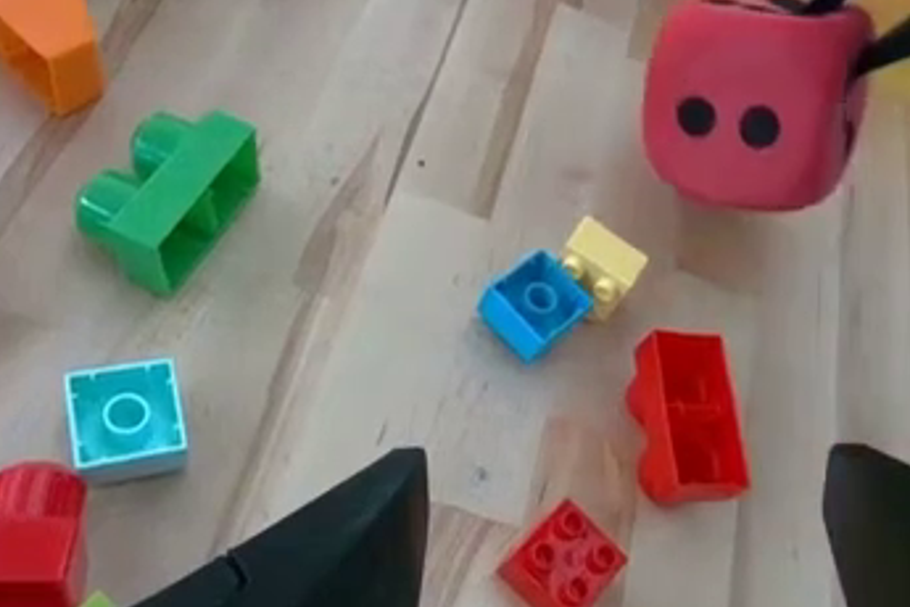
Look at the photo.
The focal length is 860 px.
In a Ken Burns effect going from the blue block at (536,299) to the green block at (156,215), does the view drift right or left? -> Left.
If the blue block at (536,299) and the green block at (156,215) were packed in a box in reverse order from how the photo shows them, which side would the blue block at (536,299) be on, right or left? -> Left.
